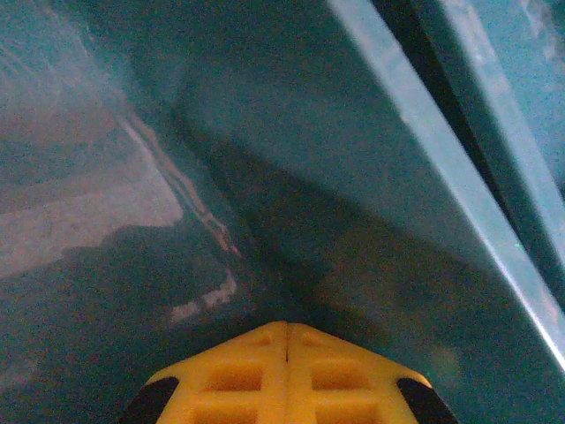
Behind the surface at x=50, y=400, at a greater camera distance, sits the surface at x=544, y=65, by 0.070 m.
The 3D distance between the surface at x=50, y=400 and the surface at x=526, y=43 comes to 0.201 m.
Looking through the camera, the surface at x=248, y=317 is about 0.092 m away.
In this photo, of the surface at x=270, y=352 and the surface at x=526, y=43, the more distant one is the surface at x=526, y=43.
The vector from the surface at x=180, y=205 to the surface at x=248, y=317 has a length of 0.034 m.
